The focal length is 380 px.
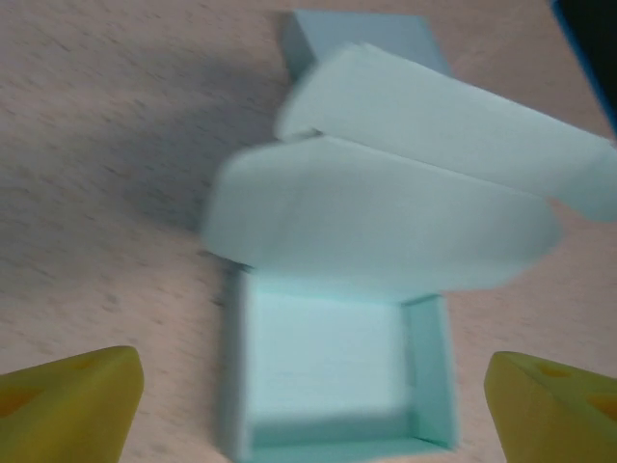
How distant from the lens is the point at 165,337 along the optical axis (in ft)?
0.758

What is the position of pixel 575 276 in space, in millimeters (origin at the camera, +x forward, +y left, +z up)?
(417, -299, -51)

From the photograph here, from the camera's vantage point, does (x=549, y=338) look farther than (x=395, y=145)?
Yes

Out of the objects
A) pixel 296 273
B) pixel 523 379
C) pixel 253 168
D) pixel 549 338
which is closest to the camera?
pixel 523 379

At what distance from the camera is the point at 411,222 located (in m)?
0.205

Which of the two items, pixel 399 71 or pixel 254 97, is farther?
pixel 254 97

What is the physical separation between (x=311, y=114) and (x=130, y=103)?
18.8 cm

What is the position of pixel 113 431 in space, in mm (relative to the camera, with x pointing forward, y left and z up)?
(82, 43, -44)

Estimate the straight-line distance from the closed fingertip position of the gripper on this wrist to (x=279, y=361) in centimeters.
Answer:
16.9

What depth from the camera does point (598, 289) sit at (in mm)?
426

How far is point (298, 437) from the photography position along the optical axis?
24.2cm

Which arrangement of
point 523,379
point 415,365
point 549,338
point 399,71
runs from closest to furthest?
point 523,379 < point 399,71 < point 415,365 < point 549,338

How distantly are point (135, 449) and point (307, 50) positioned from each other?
1.003 ft

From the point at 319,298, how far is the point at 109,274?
5.58 inches

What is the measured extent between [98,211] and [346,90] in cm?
18.3

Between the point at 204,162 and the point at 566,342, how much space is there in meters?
0.388

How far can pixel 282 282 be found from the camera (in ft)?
0.810

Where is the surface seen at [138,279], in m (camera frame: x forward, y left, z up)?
(0.235, 0.107, -0.030)

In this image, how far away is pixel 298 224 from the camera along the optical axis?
0.195 m

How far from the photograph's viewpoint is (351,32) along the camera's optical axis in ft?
1.077

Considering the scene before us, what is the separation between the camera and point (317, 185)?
17.6 cm

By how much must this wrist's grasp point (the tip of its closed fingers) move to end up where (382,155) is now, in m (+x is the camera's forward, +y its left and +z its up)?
(0.074, -0.032, 0.068)

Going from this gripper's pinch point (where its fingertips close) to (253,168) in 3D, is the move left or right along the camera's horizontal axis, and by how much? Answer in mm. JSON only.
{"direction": "left", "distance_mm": 25}

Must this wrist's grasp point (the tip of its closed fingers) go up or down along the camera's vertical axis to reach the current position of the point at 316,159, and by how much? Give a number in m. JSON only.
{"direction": "up", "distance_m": 0.065}

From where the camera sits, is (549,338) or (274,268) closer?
(274,268)

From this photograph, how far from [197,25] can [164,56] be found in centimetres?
4.7

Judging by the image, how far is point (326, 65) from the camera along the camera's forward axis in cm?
13.0
